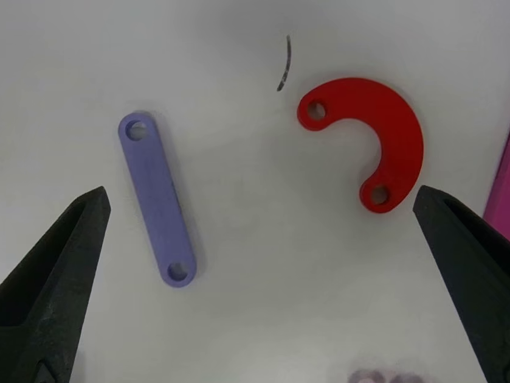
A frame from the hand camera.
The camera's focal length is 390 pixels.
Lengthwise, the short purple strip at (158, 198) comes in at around 3 in.
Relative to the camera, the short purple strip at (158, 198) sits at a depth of 8 in.
